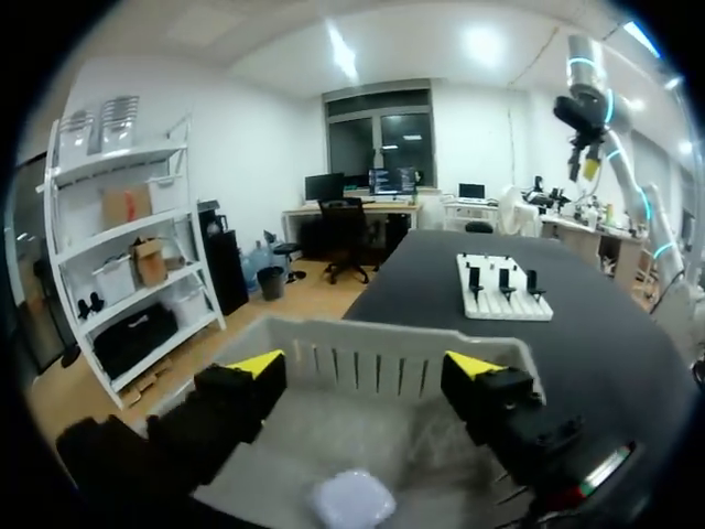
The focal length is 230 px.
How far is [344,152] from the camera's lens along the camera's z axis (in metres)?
3.24

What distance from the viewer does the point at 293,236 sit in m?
3.05

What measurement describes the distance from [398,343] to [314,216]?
3.15 metres

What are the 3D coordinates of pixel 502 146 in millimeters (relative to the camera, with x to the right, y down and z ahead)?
(1836, -1614, 2310)

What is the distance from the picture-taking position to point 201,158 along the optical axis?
1.58 m

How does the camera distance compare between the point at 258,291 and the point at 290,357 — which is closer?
the point at 290,357

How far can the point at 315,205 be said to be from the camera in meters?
2.99

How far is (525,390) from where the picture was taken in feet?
0.20

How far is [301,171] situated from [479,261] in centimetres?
308.4

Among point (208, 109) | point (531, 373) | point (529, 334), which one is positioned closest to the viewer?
point (531, 373)

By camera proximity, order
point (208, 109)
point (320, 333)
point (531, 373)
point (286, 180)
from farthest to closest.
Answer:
point (286, 180)
point (208, 109)
point (320, 333)
point (531, 373)

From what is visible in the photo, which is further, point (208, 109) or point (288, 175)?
point (288, 175)

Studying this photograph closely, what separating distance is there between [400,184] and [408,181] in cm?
10.3

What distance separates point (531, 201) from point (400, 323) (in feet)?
6.46

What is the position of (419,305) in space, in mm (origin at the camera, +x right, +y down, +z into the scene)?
(93, 60, 372)

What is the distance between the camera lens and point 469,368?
0.276ft

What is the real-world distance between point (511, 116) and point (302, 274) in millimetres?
3440

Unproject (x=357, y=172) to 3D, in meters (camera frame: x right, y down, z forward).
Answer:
(-0.077, -1.455, 3.274)

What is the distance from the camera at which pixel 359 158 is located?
3.19m

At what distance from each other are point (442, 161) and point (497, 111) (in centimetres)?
113.1

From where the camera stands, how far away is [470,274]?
388mm

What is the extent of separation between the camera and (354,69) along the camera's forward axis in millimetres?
2059
